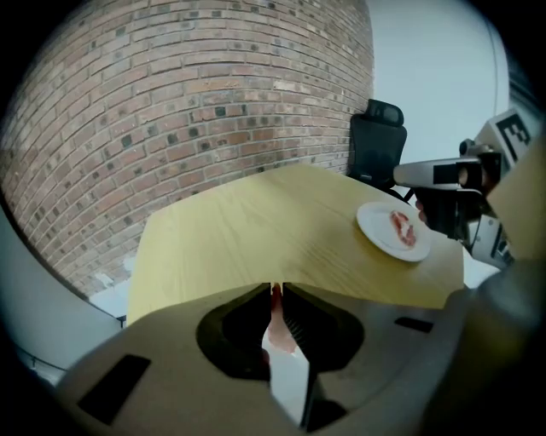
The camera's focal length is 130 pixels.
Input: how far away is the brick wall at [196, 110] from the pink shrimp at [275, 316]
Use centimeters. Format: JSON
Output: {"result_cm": 62.9}
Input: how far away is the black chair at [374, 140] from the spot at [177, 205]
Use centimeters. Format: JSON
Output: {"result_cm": 127.8}
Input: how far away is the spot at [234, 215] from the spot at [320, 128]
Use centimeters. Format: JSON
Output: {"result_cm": 78.9}
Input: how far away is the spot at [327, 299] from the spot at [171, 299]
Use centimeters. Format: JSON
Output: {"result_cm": 19.0}
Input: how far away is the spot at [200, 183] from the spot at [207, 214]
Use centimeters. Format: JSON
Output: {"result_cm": 33.3}
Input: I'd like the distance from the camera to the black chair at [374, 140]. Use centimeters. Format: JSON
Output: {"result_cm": 75.0}
